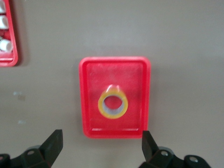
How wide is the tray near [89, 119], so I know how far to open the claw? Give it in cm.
26.4cm

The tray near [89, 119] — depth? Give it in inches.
22.6in

